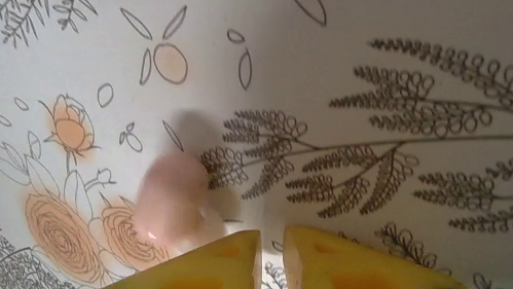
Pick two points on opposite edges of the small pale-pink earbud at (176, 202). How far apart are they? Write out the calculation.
Real size ≈ 2.1 cm
Edges: (132, 218), (210, 190)
Size in the image = sqrt((210 - 132)^2 + (218 - 190)^2) = 83 px
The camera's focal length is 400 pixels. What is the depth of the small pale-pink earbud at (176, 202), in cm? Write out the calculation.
Distance = focal length * real size / size in the image = 400 * 2.1 / 83 = 10.1 cm
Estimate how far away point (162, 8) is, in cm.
8.2
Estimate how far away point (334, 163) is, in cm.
7.8
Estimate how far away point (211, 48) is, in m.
0.080
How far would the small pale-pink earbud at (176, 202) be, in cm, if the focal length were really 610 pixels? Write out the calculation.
Distance = focal length * real size / size in the image = 610 * 2.1 / 83 = 15.4 cm
